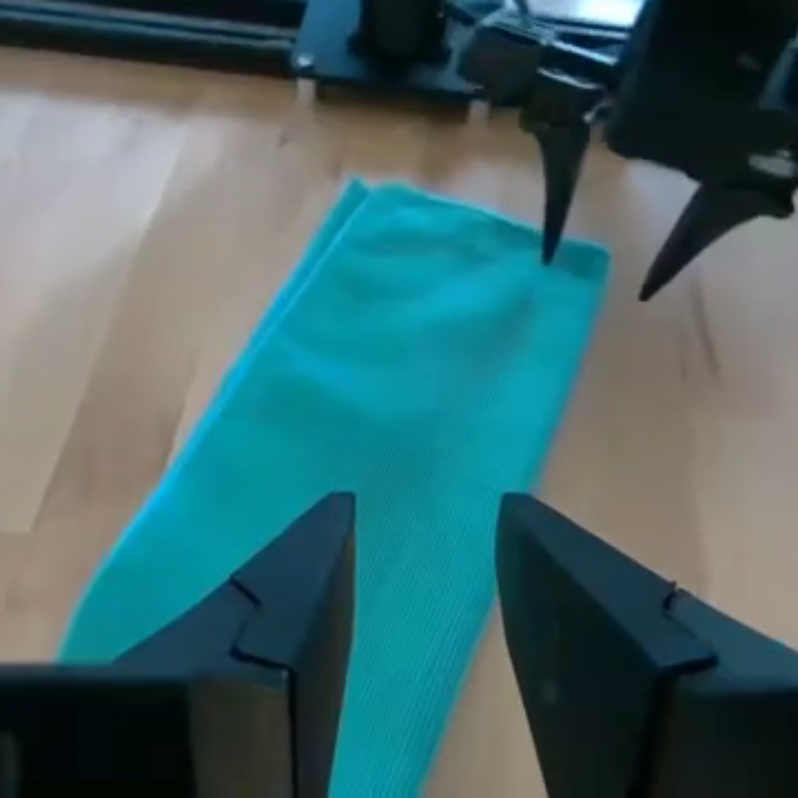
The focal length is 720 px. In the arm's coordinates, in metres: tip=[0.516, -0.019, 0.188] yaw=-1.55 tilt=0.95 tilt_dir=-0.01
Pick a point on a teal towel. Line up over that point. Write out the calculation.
Teal towel: at (395, 386)
Going straight down, the gripper lands at: (371, 741)
Gap right in the picture ≈ 0.011 m
Gap up in the picture ≈ 0.152 m
Picture right, in the arm's axes = (cos(yaw), sin(yaw)) = (cos(-1.55), sin(-1.55)) = (0.021, -1.000)
Picture up, in the arm's axes = (-sin(yaw), cos(yaw)) = (1.000, 0.021)
Move = gap right × picture right + gap up × picture up = 0.011 × (0.021, -1.000) + 0.152 × (1.000, 0.021) = (0.152, -0.008) m
Goal = tip + move = (0.516, -0.019) + (0.152, -0.008) = (0.668, -0.027) m
Length of the move = √(0.152² + (-0.008)²) = 0.152 m
Lined up already (within 0.02 m)? 0.152 ≥ 0.02, so no
